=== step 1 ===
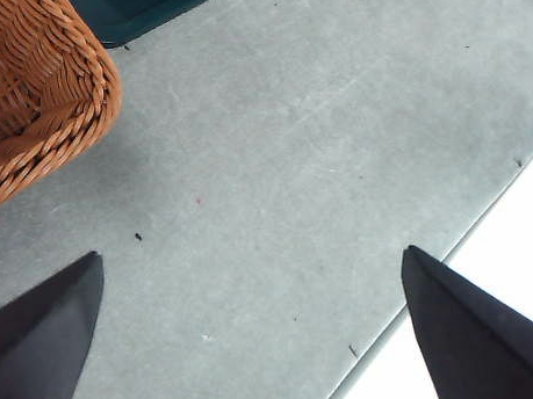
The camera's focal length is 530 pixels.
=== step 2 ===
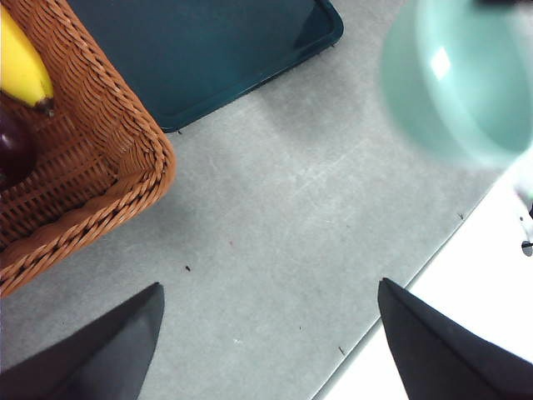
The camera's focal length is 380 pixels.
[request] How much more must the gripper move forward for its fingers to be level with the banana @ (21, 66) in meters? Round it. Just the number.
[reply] 0.17
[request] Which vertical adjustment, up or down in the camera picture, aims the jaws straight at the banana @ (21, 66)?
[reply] up
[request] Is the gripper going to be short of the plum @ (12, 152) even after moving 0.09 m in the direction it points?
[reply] Yes
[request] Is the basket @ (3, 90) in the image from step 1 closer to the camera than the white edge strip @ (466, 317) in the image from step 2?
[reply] Yes
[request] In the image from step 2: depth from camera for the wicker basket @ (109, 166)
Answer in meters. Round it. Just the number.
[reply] 0.30
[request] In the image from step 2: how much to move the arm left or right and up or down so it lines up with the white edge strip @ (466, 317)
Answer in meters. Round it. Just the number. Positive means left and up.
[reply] -0.21, -0.19
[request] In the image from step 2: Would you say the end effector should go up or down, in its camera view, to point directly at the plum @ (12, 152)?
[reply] up
